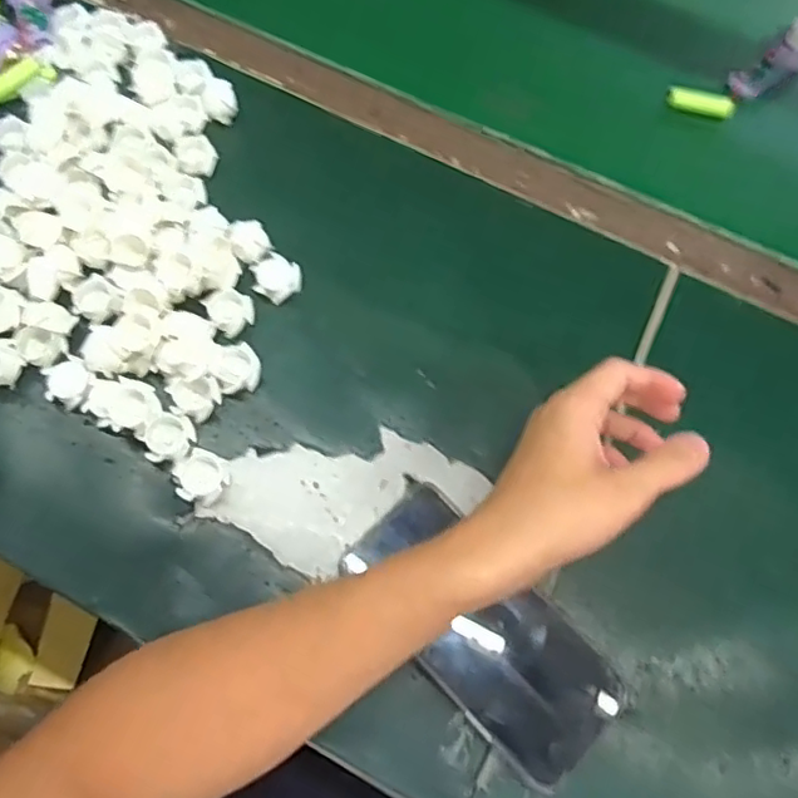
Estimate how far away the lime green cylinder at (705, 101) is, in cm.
57.6
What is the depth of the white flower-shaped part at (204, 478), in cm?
43.2
